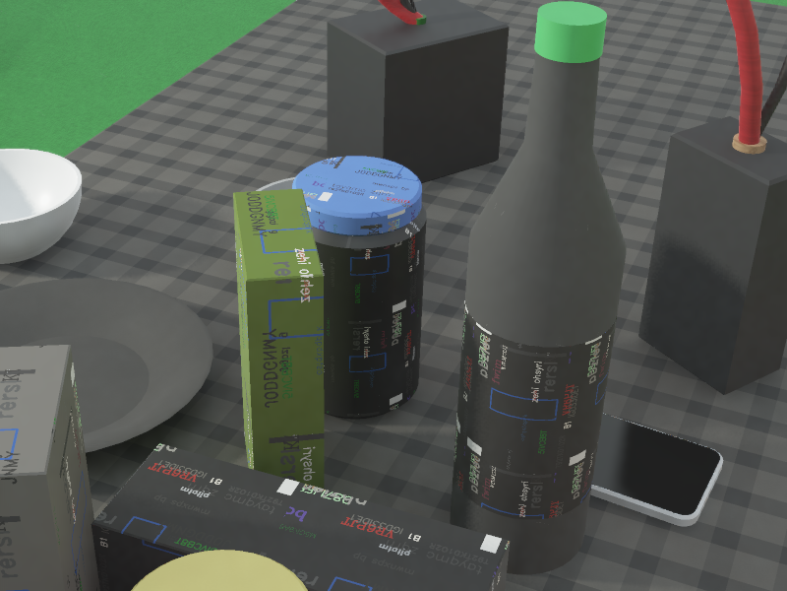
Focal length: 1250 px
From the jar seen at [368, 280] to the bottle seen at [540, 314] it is 163 mm.
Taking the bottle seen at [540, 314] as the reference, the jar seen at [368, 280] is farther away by 138 mm.
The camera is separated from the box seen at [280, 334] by 622 mm.
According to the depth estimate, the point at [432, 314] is 888 mm from the camera.
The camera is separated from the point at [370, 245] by 713 mm.
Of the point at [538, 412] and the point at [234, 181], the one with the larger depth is the point at [234, 181].
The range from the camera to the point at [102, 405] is 784 mm.
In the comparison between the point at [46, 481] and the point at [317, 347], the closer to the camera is the point at [46, 481].
